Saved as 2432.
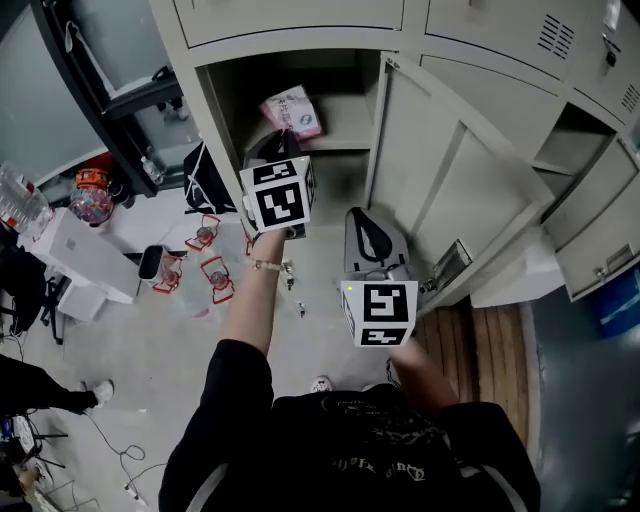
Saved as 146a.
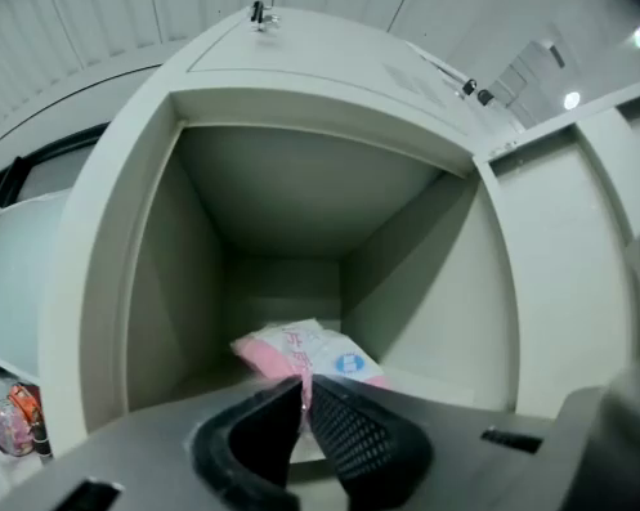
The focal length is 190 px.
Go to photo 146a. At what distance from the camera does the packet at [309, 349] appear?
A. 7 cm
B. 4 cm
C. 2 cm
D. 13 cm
D.
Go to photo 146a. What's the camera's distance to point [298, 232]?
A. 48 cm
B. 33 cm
B.
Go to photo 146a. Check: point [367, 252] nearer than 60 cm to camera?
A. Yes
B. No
A.
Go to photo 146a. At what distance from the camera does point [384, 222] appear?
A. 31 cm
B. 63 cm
A.
